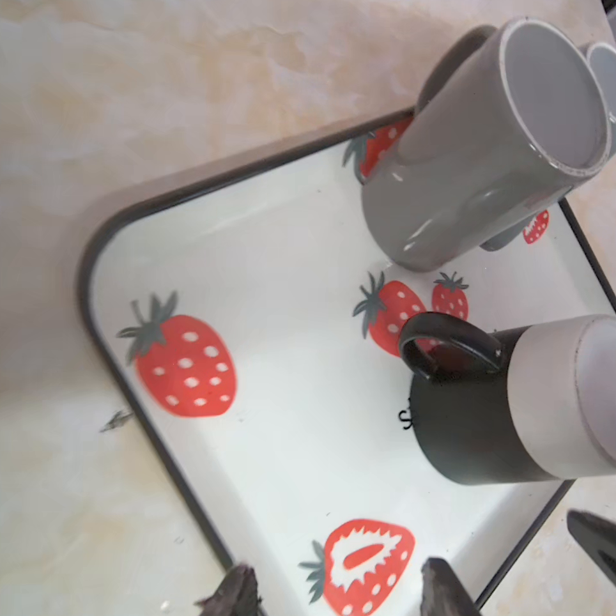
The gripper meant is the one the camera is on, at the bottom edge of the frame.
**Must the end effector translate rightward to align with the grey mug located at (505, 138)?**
Yes

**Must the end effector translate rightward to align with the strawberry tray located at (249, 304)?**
No

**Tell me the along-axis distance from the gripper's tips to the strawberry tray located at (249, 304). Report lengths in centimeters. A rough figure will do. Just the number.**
16

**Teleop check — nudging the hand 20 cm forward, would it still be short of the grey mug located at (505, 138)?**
No

